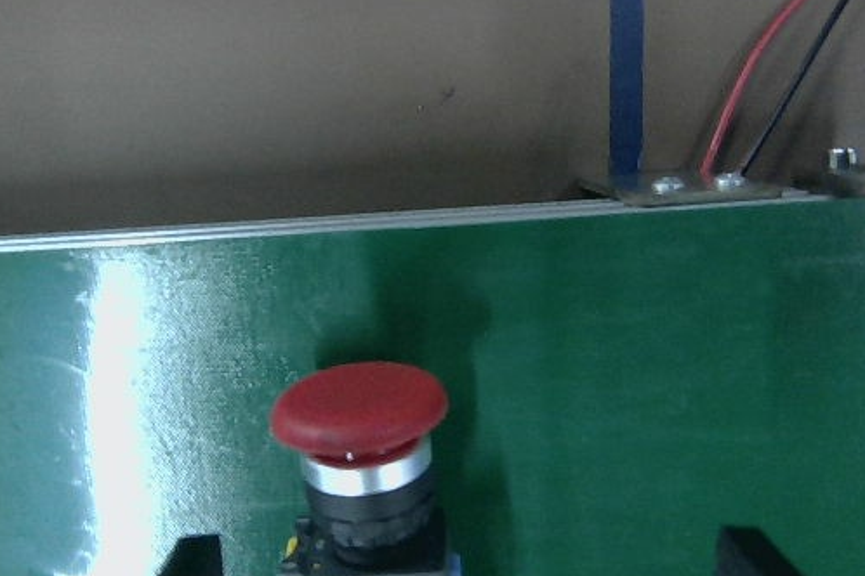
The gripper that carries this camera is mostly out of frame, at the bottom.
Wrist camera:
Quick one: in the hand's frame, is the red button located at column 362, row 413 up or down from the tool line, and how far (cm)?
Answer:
The up/down offset of the red button located at column 362, row 413 from the tool axis, in the tool frame, is 2.3 cm up.
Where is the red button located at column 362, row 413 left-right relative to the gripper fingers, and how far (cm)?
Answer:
2.1 cm left to line up with the red button located at column 362, row 413.
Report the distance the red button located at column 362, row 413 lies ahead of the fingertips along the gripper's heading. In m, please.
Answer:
0.016 m.
